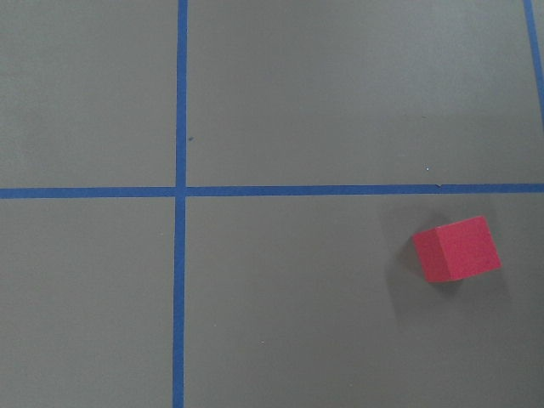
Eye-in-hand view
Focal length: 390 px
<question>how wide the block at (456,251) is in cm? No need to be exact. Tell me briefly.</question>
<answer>roughly 7 cm</answer>
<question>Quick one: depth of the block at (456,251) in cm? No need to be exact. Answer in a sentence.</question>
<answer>It's about 35 cm away.</answer>
